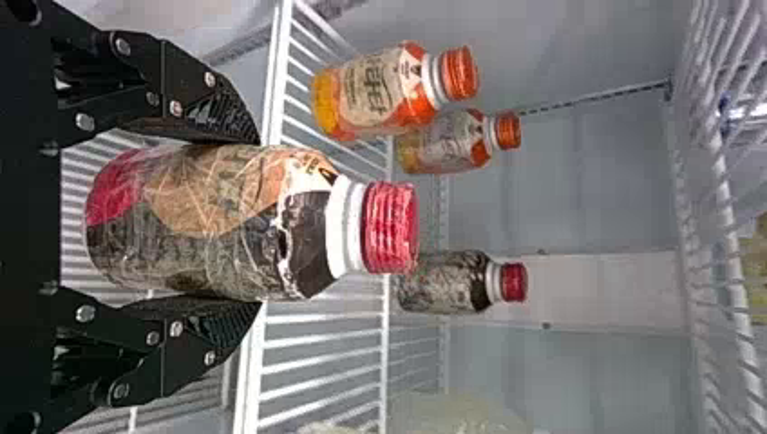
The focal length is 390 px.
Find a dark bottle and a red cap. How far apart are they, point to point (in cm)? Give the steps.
Dark bottle: pixel (456, 283), depth ≈ 37.2 cm
Red cap: pixel (398, 257), depth ≈ 13.0 cm
Gap in the image plane ≈ 7.8 cm
Depth gap = 37.2 - 13.0 = 24.2 cm
Total distance = sqrt(gap in the image plane^2 + depth gap^2) = sqrt(7.8^2 + 24.2^2) = 25.4 cm
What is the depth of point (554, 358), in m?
0.478
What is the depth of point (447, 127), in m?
0.409
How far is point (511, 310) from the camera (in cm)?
50.9
